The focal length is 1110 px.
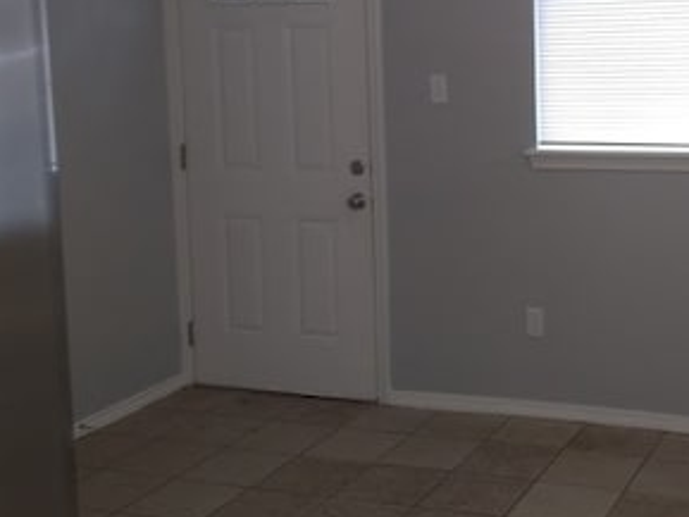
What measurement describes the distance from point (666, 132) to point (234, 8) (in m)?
1.86

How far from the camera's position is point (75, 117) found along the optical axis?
433 centimetres

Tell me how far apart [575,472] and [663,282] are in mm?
761

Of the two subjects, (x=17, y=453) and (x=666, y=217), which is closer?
(x=17, y=453)

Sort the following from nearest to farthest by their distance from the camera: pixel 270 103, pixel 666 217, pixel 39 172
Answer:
1. pixel 39 172
2. pixel 666 217
3. pixel 270 103

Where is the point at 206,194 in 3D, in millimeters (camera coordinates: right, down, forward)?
(-579, -280, 4867)

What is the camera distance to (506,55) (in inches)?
161

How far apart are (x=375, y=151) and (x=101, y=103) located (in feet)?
3.52

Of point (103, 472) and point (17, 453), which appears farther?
point (103, 472)

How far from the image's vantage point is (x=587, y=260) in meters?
4.10

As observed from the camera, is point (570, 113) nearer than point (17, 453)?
No

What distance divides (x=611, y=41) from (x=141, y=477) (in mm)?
2255

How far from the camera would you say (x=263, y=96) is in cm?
464

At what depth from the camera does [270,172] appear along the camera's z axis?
15.4 ft

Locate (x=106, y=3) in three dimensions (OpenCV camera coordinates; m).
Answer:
(-0.92, -1.00, 4.44)

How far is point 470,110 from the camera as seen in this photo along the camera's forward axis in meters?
4.21

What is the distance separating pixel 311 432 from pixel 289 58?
148 cm

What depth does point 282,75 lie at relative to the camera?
4.57m

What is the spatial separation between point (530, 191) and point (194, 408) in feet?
5.48

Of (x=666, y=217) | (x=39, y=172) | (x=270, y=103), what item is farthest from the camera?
(x=270, y=103)

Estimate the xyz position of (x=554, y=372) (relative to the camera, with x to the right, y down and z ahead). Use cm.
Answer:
(81, 44, 427)

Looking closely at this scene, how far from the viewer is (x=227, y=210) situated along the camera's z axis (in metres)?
4.84

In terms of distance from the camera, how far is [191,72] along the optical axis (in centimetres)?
477
